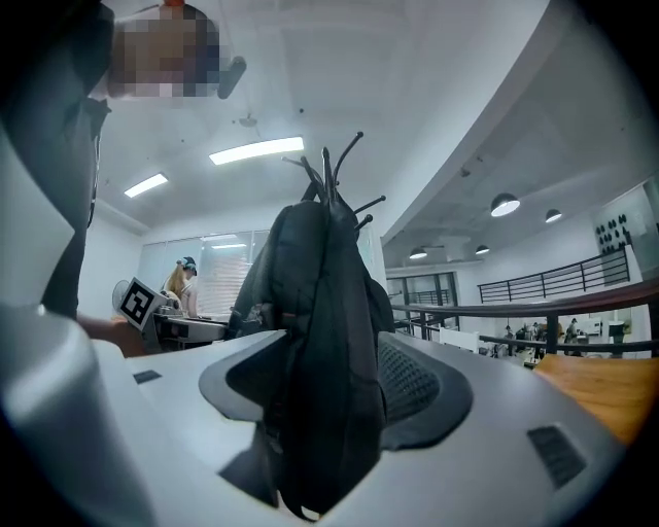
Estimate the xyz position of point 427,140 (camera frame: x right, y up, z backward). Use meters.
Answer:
(0.911, 1.121, -1.116)

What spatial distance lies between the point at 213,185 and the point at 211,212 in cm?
54.3

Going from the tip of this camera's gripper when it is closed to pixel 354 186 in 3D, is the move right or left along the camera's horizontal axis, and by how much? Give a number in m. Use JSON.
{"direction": "right", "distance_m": 0.456}

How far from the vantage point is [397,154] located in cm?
172.7

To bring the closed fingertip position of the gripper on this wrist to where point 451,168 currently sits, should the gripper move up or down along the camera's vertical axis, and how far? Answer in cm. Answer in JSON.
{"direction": "up", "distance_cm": 81.7}

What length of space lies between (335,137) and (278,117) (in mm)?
900

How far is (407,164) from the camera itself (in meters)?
1.558

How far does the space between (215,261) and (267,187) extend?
1613 mm

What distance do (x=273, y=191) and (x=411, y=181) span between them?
228.7 centimetres

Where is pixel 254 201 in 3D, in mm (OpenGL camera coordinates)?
(-1484, 1133, -2763)

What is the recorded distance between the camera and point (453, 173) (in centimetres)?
105.0

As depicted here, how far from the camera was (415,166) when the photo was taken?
1.396 m

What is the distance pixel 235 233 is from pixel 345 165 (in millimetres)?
2271

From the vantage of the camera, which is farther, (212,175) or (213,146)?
(212,175)

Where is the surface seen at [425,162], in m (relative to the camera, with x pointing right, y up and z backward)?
(0.905, 0.930, -1.214)

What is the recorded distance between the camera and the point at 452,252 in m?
4.058

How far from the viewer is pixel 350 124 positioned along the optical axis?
187.7 centimetres

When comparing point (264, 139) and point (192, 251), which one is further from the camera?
point (192, 251)

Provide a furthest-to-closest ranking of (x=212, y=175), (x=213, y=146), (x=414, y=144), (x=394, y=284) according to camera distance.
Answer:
1. (x=394, y=284)
2. (x=212, y=175)
3. (x=213, y=146)
4. (x=414, y=144)

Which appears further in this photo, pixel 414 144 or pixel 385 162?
pixel 385 162

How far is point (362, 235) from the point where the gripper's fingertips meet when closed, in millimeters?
2599

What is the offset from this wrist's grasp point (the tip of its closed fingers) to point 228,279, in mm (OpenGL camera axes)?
(-1714, -285, -2217)

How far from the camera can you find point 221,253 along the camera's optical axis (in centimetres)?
242.6

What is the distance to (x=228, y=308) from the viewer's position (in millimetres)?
2205

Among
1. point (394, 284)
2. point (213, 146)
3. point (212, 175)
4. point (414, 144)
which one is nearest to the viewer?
point (414, 144)

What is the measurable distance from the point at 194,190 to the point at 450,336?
431.2 centimetres

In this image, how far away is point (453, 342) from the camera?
85.6cm
